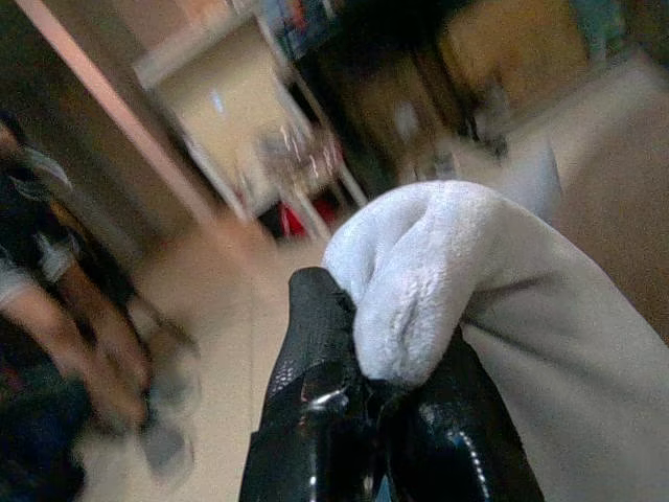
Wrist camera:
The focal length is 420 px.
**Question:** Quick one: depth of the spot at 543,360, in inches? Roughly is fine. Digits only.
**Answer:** 4

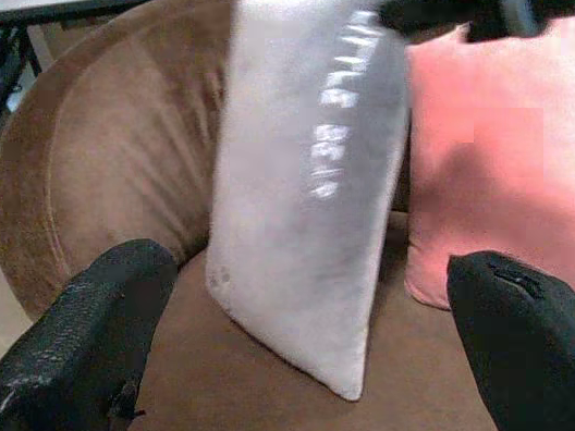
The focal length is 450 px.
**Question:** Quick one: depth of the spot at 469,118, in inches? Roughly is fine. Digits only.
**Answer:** 21

